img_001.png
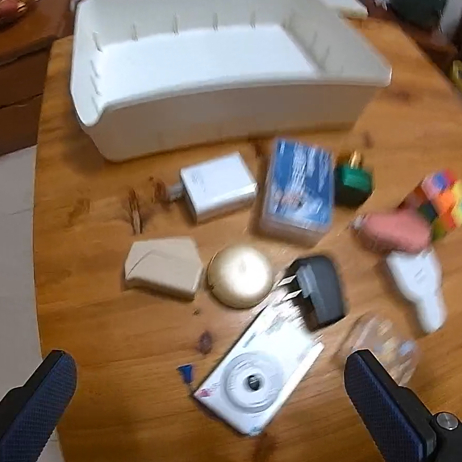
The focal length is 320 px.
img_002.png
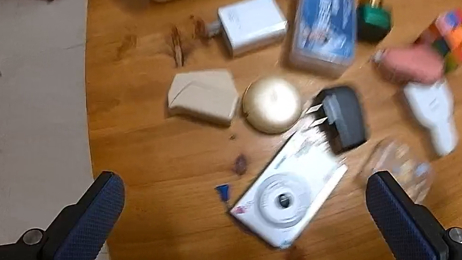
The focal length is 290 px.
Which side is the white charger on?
right
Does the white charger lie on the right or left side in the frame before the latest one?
right
